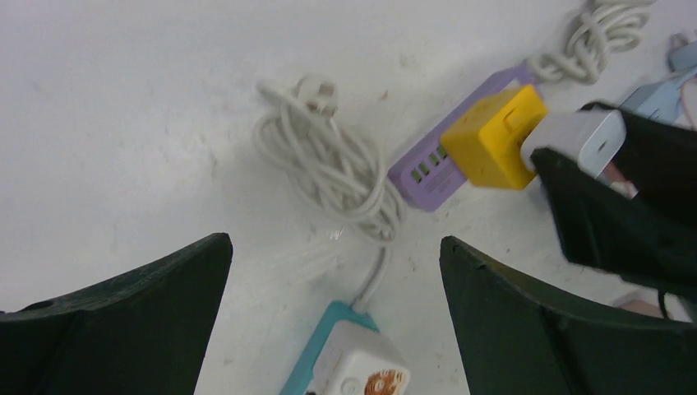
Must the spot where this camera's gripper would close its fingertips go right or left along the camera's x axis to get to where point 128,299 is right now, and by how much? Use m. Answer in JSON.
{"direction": "left", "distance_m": 0.045}

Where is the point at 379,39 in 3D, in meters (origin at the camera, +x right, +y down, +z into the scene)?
(0.030, -0.146, 0.318)

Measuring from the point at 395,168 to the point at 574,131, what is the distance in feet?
0.470

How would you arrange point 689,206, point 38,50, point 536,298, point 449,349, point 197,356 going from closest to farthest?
point 536,298 → point 197,356 → point 689,206 → point 38,50 → point 449,349

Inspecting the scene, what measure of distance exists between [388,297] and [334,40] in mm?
246

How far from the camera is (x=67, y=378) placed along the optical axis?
6.5 cm

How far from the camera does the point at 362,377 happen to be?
0.852ft

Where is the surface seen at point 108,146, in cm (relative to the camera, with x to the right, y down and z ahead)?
(-18.9, -4.4, 28.0)

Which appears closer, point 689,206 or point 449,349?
point 689,206

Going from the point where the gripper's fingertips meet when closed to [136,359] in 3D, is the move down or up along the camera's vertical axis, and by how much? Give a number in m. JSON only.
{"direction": "down", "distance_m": 0.021}

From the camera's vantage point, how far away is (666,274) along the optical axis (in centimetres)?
18.5

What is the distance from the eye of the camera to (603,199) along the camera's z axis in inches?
7.82

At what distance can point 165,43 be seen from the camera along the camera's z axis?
27.9 cm

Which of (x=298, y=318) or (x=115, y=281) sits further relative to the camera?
(x=298, y=318)

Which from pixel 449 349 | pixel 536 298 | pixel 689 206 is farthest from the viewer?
pixel 449 349

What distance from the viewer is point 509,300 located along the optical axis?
8.5 centimetres

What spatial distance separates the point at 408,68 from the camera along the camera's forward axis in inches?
12.93

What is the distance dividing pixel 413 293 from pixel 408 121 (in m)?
0.171

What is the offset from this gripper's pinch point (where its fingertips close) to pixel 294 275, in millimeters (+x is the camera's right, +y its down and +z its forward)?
(-43, 51, 181)

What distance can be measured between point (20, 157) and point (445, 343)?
41.6 centimetres

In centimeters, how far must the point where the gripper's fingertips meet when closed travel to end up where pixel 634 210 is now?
16.7

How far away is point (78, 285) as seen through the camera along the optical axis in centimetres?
28.9

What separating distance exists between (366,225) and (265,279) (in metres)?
0.105

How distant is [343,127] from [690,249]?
0.758ft

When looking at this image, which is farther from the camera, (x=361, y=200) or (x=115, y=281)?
(x=361, y=200)

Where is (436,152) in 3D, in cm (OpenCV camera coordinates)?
(7.9, -4.3, 31.2)

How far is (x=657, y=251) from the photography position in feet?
0.591
